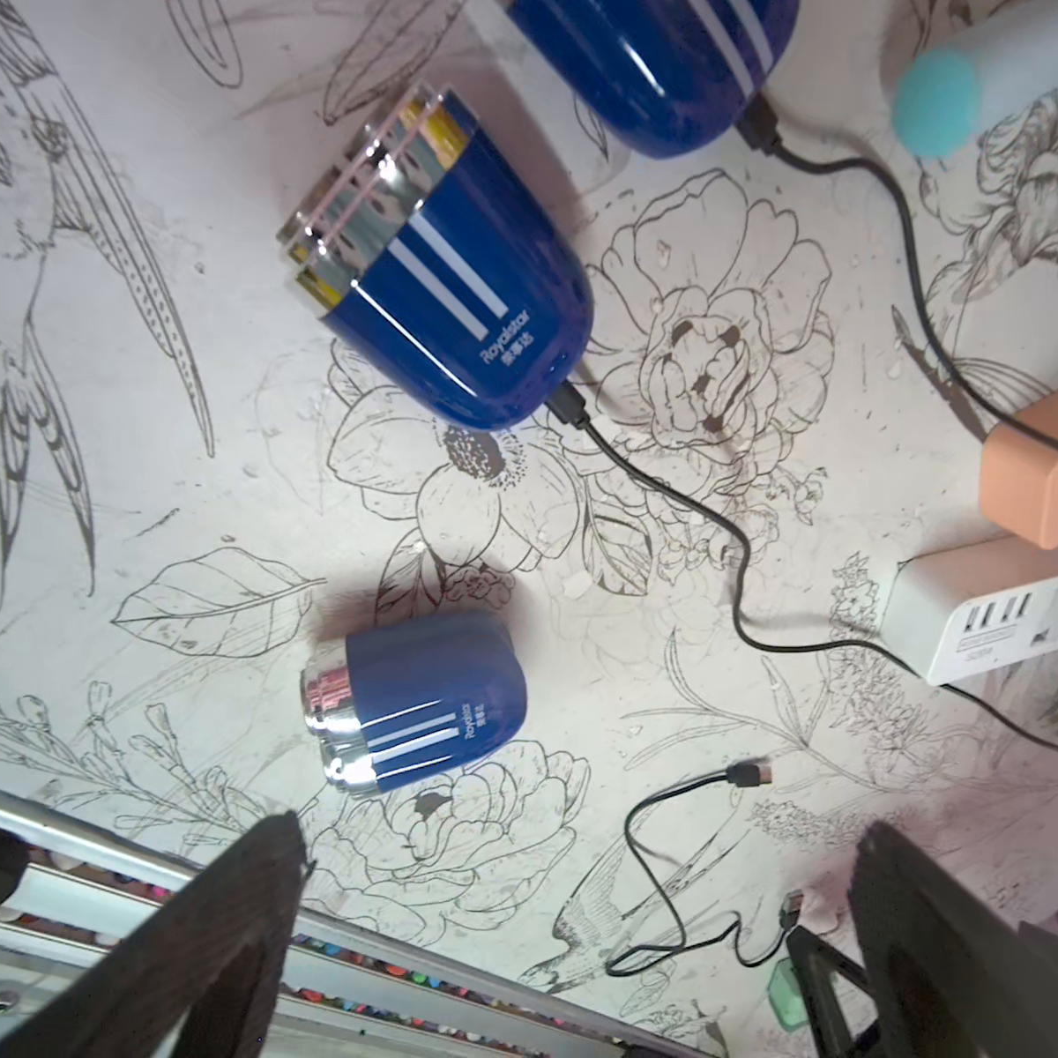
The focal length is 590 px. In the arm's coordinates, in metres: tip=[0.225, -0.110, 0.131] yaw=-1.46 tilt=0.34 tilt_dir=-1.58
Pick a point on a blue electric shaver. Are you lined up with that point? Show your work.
Blue electric shaver: at (416, 709)
Spot straight below the gripper: (456, 500)
Offset right in the picture: about -0.023 m
Offset up in the picture: about -0.049 m
Picture right, in the arm's axes = (cos(yaw), sin(yaw)) = (cos(-1.46), sin(-1.46)) = (0.111, -0.994)
Picture up, in the arm's axes = (-sin(yaw), cos(yaw)) = (0.994, 0.111)
Move = offset right * picture right + offset up * picture up = -0.023 * (0.111, -0.994) + (-0.049) * (0.994, 0.111) = (-0.051, 0.017) m
Goal = tip + move = (0.225, -0.110) + (-0.051, 0.017) = (0.174, -0.093) m
Length of the move = sqrt((-0.051)^2 + 0.017^2) = 0.054 m
Lined up (within 0.02 m)? 0.054 >= 0.02, so no
